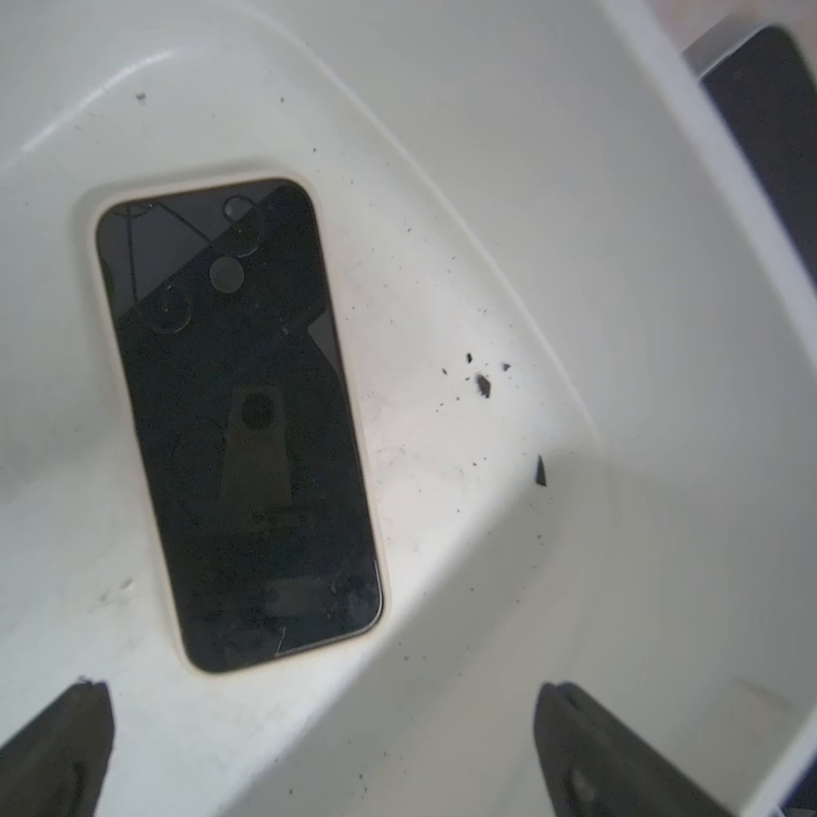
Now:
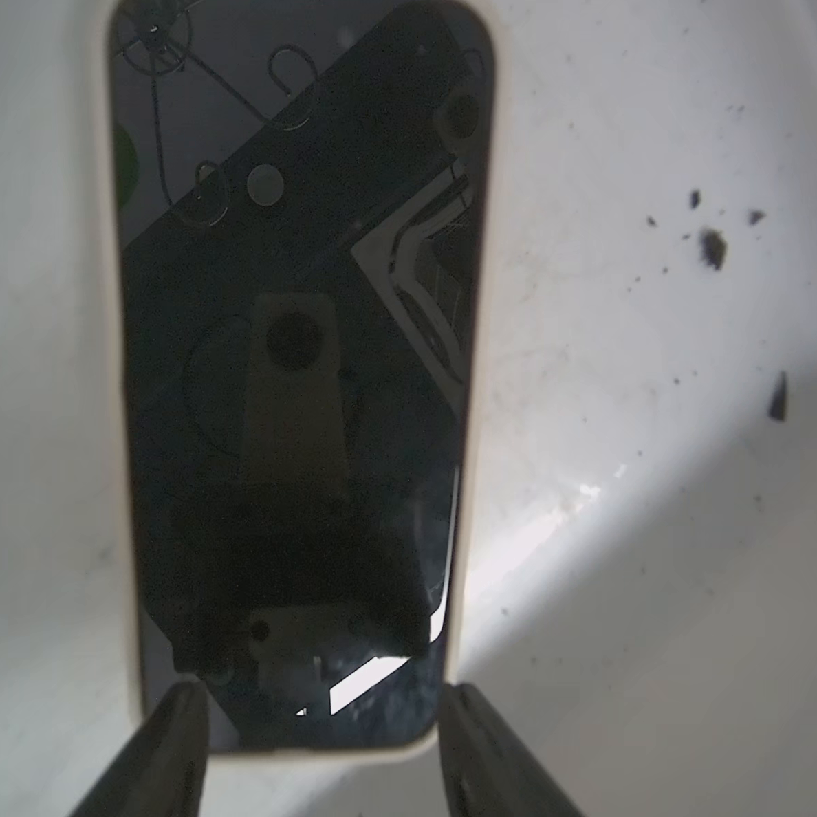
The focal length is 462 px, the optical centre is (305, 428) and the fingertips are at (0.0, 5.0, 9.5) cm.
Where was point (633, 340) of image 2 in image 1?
[444, 440]
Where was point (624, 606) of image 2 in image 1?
[462, 614]
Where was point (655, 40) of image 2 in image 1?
[432, 276]
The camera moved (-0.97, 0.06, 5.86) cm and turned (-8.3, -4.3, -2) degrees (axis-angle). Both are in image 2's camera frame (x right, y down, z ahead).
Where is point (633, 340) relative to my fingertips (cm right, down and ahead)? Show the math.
Same point in image 1: (444, 440)
Lens distortion: small
Without the rotation = (444, 440) rotated by (8.3, 4.3, 2) degrees = (484, 378)
Shift in x = 484 - 633 = -149 px
Pixels from centre = 484 - 305 = 179 px
Depth = (focal length · move right - pixels from centre · move ahead) / shift = (462 · (-0.97) - 179 · 5.86) / (-149) = (-448.14 - 1048.94) / (-149) = -1497.08 / (-149) = 10.0 cm
Right of the camera = (x - centre x) · depth / focal length = (633 - 305) · 10.0 / 462 = 7.1 cm
Down from the camera = (y - centre y) · depth / focal length = (340 - 428) · 10.0 / 462 = -1.9 cm
From the fingertips = (right, down, depth) - fingertips = (7.1, -1.9, 10.0) - (0.0, 5.0, 9.5) = (7.1, -6.9, 0.5) cm
Would closing now pinch that exact spot? no
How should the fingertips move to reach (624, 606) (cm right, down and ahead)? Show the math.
Same point in image 1: (462, 614)
Lens distortion: small
Without the rotation = (462, 614) rotated by (8.3, 4.3, 2) degrees = (488, 550)
Shift in x = 488 - 624 = -136 px
Pixels from centre = 488 - 305 = 183 px
Depth = (focal length · move right - pixels from centre · move ahead) / shift = (462 · (-0.97) - 183 · 5.86) / (-136) = (-448.14 - 1072.38) / (-136) = -1520.52 / (-136) = 11.2 cm
Right of the camera ≈ 7.7 cm
Down from the camera ≈ 4.0 cm
From the fingertips = (right, down, depth) - fingertips = (7.7, 4.0, 11.2) - (0.0, 5.0, 9.5) = (7.7, -1.0, 1.7) cm
Would closing now pinch that exact spot? no
